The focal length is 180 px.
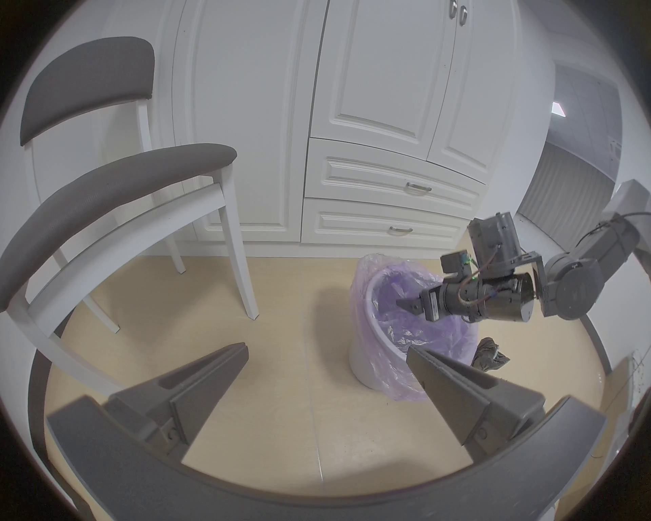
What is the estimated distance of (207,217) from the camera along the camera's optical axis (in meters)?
0.54

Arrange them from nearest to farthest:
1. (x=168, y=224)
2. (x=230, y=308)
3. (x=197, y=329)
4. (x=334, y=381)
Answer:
(x=168, y=224) < (x=334, y=381) < (x=197, y=329) < (x=230, y=308)

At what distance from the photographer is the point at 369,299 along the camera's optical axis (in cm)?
29.3

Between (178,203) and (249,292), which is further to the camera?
(249,292)

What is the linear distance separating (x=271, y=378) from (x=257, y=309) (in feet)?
0.64

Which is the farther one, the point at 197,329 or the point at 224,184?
the point at 197,329

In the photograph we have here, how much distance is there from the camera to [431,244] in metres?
0.77

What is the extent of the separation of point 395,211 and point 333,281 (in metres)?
0.35

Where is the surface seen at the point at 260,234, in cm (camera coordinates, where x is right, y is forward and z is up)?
(-23.4, 61.5, 10.3)

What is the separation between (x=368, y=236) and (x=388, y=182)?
225 millimetres

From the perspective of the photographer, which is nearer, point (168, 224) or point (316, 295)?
point (168, 224)

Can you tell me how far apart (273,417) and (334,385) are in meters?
0.16

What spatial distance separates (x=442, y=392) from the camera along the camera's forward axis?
0.184 ft

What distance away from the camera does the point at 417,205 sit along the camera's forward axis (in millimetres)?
612

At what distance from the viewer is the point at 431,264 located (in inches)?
32.18

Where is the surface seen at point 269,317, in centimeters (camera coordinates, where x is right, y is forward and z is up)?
(-16.7, 49.9, -16.4)

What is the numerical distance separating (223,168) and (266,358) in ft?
1.41

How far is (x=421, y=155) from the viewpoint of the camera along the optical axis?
19.26 inches

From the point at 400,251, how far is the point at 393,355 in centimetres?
63.2

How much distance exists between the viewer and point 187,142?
1.200 feet

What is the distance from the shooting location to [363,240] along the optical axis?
2.312 feet

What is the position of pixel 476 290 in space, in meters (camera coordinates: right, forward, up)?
(0.218, 0.204, -0.040)

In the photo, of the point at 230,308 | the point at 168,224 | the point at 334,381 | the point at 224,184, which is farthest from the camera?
the point at 230,308
